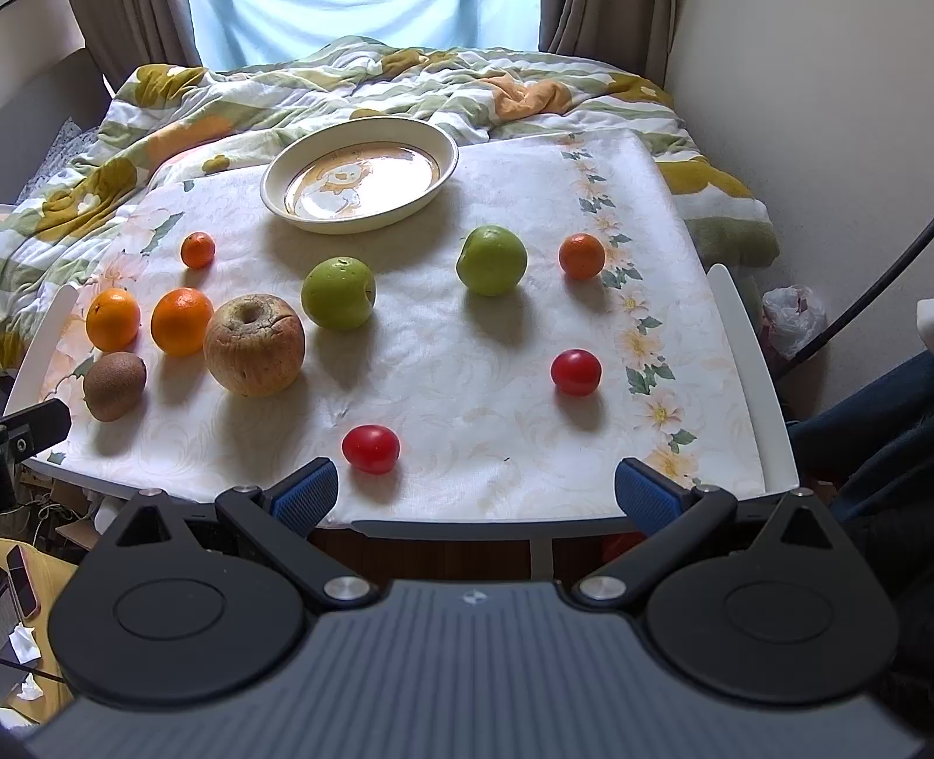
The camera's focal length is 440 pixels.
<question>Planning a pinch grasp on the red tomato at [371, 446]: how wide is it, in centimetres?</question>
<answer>3.3 centimetres</answer>
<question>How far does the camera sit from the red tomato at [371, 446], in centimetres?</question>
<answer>24.2 centimetres</answer>
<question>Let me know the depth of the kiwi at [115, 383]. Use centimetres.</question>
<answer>25.0 centimetres</answer>
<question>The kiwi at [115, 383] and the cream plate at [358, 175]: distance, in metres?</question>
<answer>0.309 metres</answer>
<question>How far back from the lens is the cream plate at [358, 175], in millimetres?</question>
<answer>416 millimetres</answer>
